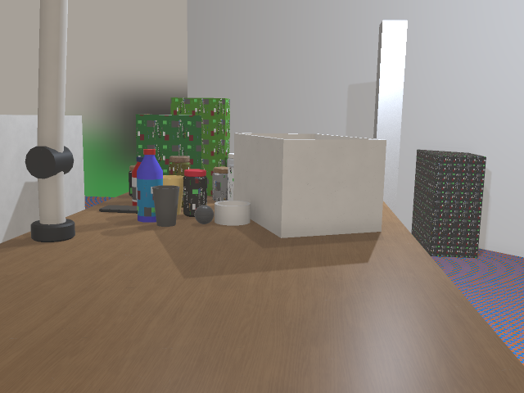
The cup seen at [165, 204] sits 1.22 metres from the camera.
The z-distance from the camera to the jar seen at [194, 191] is 1.34 metres.
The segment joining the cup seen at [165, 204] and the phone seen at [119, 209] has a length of 0.25 metres.
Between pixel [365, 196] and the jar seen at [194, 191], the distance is 0.44 metres.
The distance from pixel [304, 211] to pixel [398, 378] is 0.64 metres.
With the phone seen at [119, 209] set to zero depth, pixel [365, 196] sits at -0.21 metres.
